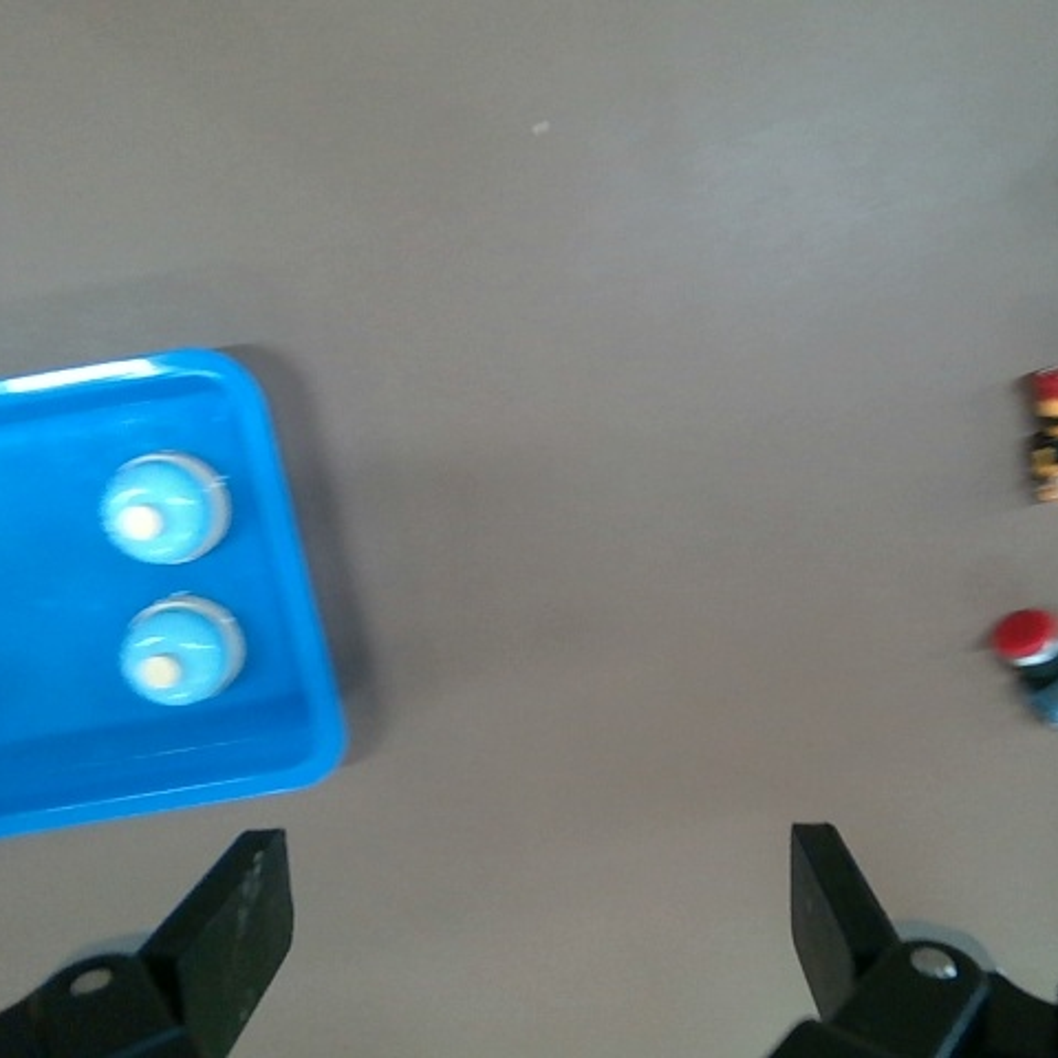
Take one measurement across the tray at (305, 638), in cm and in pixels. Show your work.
Real span ≈ 26.2 cm
Edges: (47, 373), (119, 817)
Apparent span = √((119 − 47)² + (817 − 373)²) = 450 px
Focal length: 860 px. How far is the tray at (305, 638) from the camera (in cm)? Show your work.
Distance from the camera = focal length × real span ÷ apparent span = 860 × 26.2 ÷ 450 = 50.1 cm
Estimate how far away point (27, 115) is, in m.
0.451
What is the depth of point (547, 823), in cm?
55.6
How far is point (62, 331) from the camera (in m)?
0.476
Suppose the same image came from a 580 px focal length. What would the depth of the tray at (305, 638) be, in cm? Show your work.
Distance from the camera = focal length × real span ÷ apparent span = 580 × 26.2 ÷ 450 = 33.8 cm
